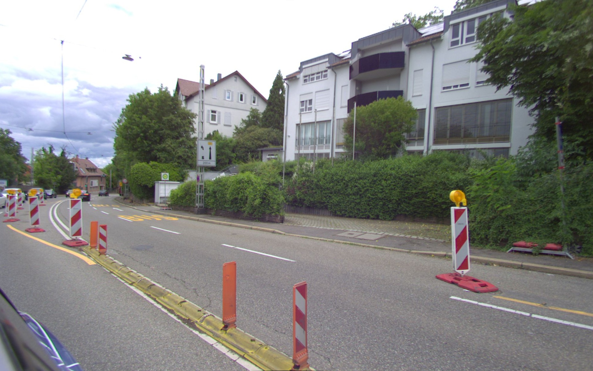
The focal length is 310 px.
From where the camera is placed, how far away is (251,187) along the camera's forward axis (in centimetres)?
1567

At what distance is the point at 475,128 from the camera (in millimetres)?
19644

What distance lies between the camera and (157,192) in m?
30.1

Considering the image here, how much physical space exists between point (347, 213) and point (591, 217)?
10.8m

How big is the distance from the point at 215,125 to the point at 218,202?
29.9 metres

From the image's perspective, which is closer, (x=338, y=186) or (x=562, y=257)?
(x=562, y=257)

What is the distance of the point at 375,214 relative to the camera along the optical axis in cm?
1577

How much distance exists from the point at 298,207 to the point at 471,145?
11706mm

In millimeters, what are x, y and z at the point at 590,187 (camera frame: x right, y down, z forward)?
(6968, 64, 7186)

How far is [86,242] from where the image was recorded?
907 centimetres

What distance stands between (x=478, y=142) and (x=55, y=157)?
80056 mm

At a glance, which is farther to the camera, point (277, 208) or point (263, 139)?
point (263, 139)

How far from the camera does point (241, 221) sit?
1529 centimetres

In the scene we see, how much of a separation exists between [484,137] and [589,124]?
26.2ft

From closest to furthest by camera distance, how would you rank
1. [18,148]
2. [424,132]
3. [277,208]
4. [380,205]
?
[277,208]
[380,205]
[424,132]
[18,148]

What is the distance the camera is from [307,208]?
64.6ft

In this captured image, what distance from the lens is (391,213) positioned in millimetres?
15529

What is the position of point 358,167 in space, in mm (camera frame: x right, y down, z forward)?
(3652, -917, 16882)

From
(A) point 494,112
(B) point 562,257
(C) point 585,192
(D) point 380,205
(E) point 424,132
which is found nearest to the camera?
(B) point 562,257

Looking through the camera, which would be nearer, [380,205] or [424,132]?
[380,205]

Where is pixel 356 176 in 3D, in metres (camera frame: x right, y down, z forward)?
(3.43, -0.40, 16.44)

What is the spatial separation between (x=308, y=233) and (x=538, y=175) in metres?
7.61

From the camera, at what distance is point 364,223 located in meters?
14.6
